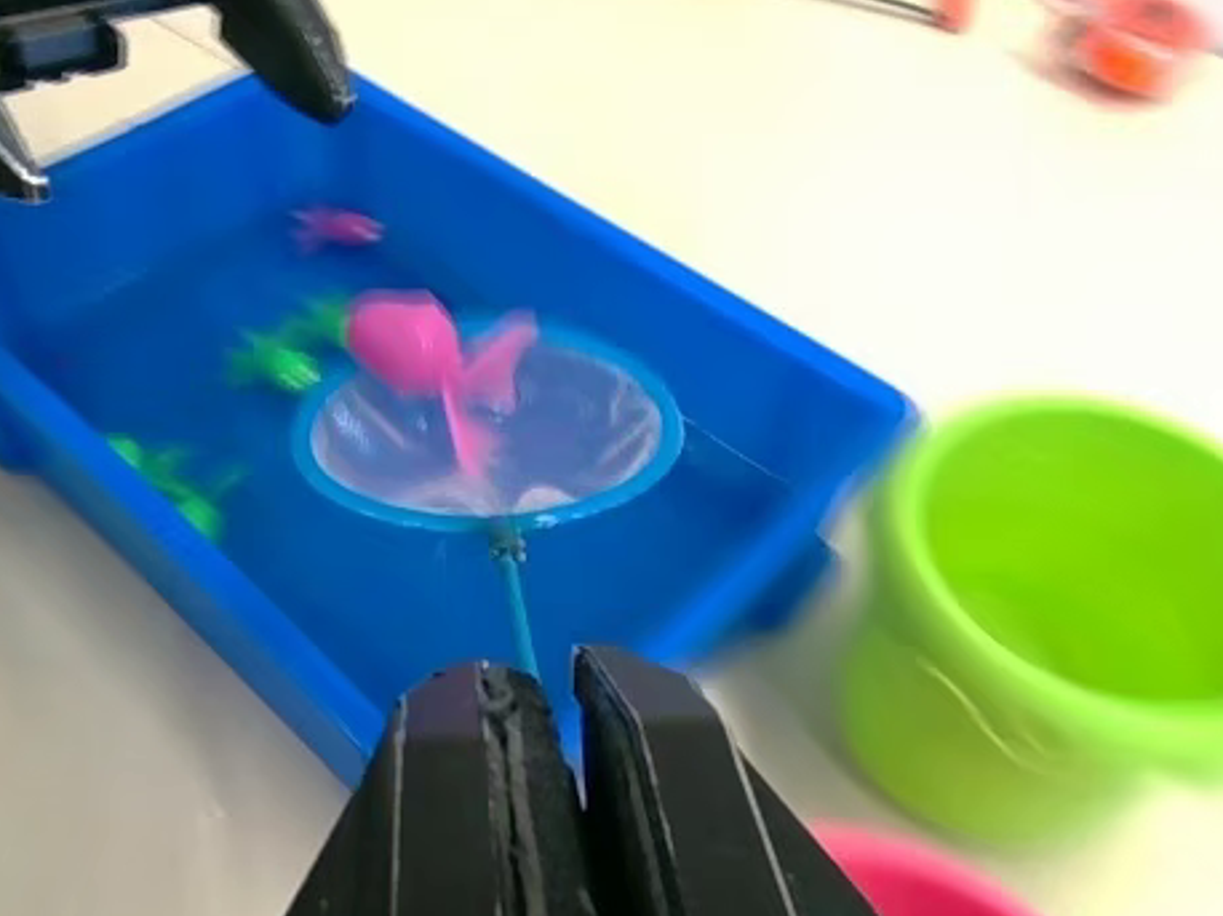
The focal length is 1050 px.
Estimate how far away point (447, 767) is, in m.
0.07
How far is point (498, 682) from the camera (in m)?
0.08
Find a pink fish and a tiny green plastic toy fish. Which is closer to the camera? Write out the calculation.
Pink fish: pixel (319, 228), depth ≈ 43.2 cm
Tiny green plastic toy fish: pixel (271, 361), depth ≈ 38.8 cm
Depths: 38.8 < 43.2
Closer: tiny green plastic toy fish
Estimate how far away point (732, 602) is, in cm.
26.6
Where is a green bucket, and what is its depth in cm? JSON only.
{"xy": [1104, 604], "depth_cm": 31.0}
